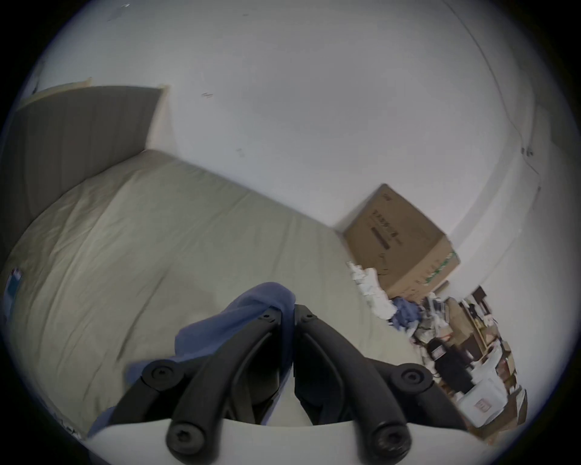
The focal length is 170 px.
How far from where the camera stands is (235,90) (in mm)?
675

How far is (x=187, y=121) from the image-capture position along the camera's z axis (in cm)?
72.4

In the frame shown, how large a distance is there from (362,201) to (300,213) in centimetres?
47.0

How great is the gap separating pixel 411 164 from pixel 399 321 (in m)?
1.07

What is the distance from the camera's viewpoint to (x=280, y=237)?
77.2cm

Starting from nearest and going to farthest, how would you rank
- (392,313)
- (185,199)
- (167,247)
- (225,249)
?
1. (167,247)
2. (225,249)
3. (185,199)
4. (392,313)

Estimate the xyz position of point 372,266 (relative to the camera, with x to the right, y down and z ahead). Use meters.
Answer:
(0.493, 0.200, 0.946)

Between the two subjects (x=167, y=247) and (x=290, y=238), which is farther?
(x=290, y=238)

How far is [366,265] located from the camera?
0.99 meters

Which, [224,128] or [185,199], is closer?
[185,199]

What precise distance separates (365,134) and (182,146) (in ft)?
3.60

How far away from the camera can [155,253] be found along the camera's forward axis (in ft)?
1.21

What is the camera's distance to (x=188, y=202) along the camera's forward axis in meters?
0.60

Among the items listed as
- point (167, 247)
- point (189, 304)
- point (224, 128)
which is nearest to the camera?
point (189, 304)

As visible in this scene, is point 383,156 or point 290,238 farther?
point 383,156

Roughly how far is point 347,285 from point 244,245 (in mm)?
509

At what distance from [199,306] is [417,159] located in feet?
4.95

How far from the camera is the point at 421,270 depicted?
2.364ft

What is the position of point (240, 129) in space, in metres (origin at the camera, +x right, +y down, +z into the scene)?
(-0.275, -0.572, 0.809)

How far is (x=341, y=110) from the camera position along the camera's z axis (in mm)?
789

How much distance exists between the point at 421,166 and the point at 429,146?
0.18 m

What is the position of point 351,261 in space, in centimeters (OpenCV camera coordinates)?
(37.1, 17.3, 100.3)

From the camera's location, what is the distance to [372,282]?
0.83 metres
